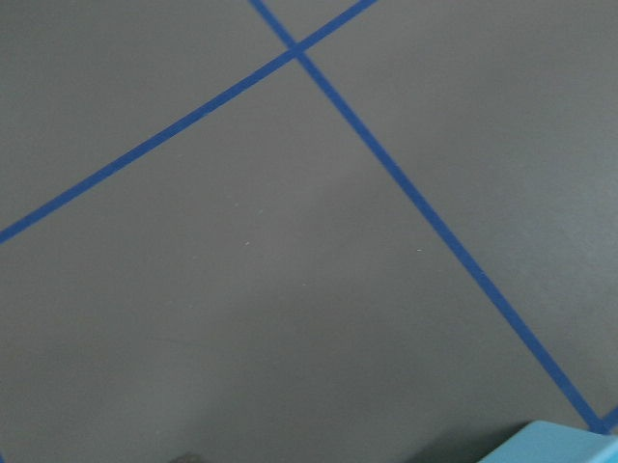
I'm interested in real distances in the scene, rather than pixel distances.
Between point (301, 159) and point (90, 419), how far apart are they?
10.20 inches

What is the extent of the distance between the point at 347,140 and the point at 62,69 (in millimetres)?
262

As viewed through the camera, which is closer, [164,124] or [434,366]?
[434,366]

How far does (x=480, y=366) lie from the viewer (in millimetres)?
331

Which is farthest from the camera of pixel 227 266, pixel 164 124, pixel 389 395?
pixel 164 124

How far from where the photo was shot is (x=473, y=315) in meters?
0.338

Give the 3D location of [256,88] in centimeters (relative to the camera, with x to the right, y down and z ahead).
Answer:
(-4.5, -12.1, 37.9)

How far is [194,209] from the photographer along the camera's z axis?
1.189 ft

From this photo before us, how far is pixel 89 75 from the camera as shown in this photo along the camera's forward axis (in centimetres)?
39.3

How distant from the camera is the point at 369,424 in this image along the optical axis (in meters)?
0.328

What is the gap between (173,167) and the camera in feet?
1.213

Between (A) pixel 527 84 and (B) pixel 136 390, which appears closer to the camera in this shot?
(B) pixel 136 390

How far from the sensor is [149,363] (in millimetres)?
343

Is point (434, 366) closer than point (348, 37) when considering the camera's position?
Yes

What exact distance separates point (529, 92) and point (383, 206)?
15.6 centimetres

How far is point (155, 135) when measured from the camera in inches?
14.81

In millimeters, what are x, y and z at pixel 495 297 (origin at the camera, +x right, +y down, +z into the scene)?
(142, 52, 339)

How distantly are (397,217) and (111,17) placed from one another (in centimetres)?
31.5

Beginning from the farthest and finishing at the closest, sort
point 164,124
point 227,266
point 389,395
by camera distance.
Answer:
point 164,124, point 227,266, point 389,395

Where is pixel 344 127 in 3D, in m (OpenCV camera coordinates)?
(0.029, -0.085, 0.369)

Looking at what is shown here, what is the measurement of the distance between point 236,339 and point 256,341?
16 millimetres

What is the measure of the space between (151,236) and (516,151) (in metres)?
0.302

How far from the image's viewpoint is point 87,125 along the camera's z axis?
0.383 meters
